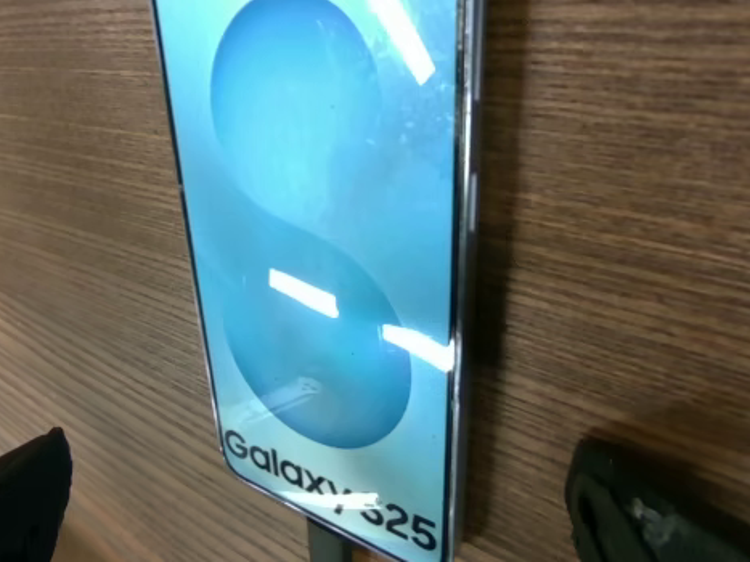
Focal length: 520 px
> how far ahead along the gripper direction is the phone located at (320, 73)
1.0 in
